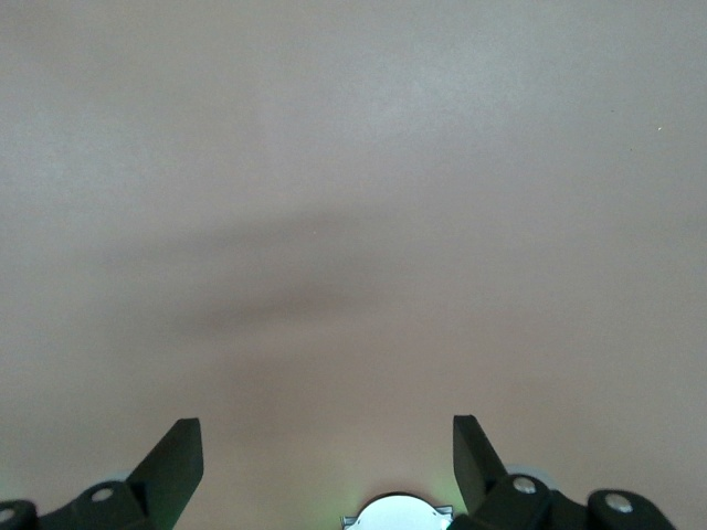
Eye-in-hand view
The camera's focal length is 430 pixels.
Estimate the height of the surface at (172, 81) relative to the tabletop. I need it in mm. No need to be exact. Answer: 0
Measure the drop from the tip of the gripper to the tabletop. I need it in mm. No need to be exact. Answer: 436
